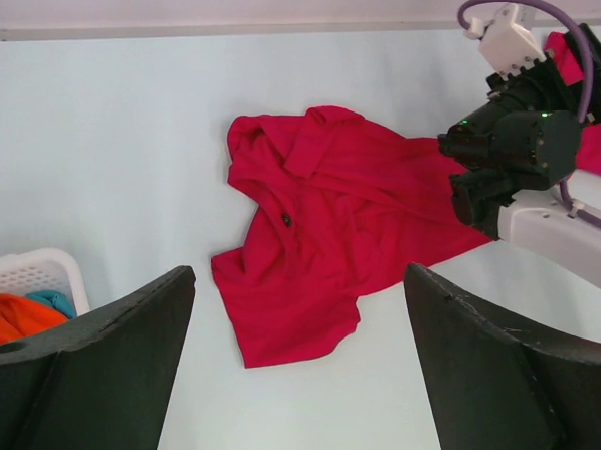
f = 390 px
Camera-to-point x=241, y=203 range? 57.8 cm
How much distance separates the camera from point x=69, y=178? 56.5 cm
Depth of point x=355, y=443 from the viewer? 51.6 cm
